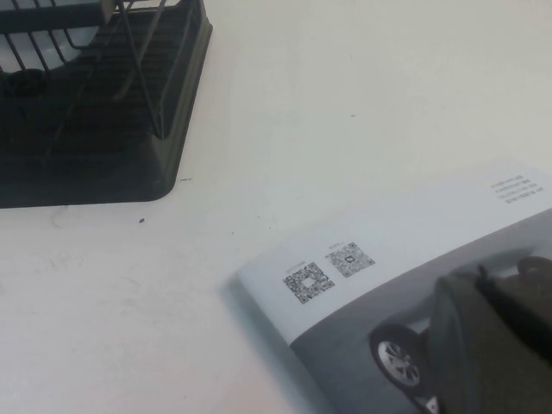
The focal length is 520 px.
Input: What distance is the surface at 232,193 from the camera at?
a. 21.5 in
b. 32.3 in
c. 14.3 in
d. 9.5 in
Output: c
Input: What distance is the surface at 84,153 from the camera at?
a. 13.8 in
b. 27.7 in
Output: a
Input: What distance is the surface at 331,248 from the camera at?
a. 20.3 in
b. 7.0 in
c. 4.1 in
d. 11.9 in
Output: d
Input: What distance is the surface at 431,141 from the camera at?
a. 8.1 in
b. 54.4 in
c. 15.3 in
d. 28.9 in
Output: c
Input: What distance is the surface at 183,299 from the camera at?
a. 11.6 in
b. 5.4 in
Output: a
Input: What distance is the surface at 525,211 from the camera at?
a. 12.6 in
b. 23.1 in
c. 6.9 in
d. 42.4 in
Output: a
